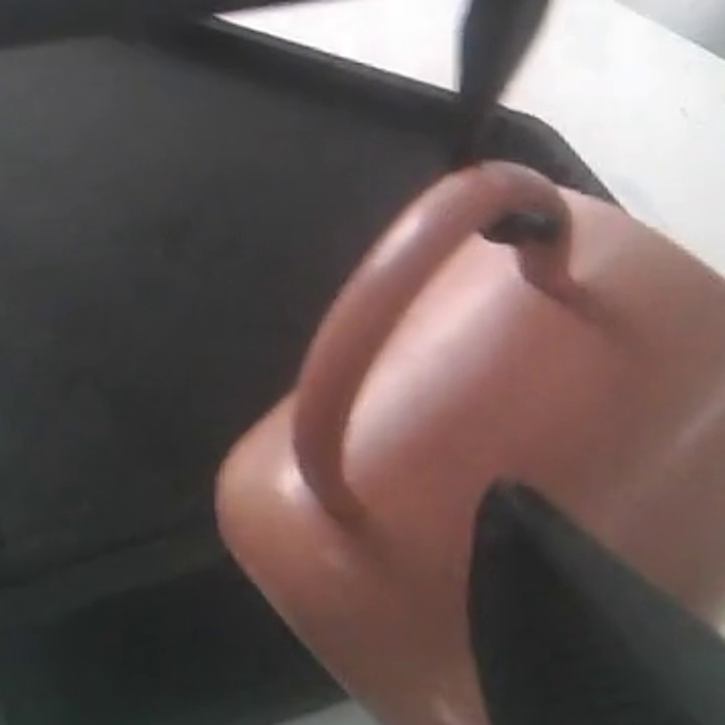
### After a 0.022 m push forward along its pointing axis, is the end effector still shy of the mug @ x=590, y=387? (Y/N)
Y

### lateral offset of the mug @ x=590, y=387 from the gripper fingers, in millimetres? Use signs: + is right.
60

